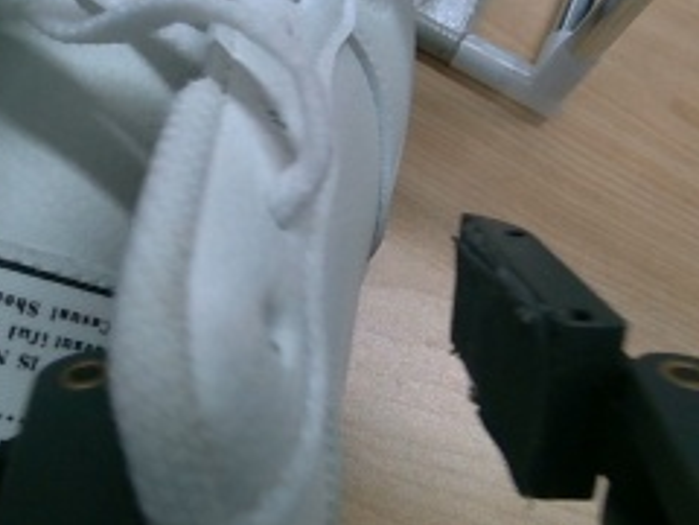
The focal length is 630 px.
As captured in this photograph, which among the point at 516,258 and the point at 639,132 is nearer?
the point at 516,258

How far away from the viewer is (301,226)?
7.9cm

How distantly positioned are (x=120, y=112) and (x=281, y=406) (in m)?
0.053

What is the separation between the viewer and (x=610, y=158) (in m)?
0.203

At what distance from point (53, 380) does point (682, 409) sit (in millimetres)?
66

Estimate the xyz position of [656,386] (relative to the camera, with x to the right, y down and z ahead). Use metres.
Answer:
(0.033, 0.013, 0.071)

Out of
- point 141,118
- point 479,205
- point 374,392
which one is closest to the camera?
point 141,118

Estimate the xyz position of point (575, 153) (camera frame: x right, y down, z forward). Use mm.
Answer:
(69, -34, 200)

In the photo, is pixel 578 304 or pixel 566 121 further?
pixel 566 121

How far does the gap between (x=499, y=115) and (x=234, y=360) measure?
15.8cm

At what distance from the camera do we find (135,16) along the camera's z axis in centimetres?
8.9

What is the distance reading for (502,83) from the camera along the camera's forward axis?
0.195 meters

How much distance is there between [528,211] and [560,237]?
1.2 centimetres

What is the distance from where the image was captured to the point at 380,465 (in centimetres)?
15.8

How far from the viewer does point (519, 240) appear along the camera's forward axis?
98mm

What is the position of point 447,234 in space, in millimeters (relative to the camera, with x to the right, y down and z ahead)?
(27, -8, 181)

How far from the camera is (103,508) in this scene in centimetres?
5.2

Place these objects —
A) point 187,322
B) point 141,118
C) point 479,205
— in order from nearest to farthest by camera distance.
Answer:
point 187,322 < point 141,118 < point 479,205

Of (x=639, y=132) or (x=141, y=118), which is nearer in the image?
(x=141, y=118)

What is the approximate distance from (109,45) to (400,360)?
0.108 meters

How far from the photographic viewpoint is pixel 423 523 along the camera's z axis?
157 mm

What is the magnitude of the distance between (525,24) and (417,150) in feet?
0.208

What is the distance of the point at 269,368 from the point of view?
0.211ft
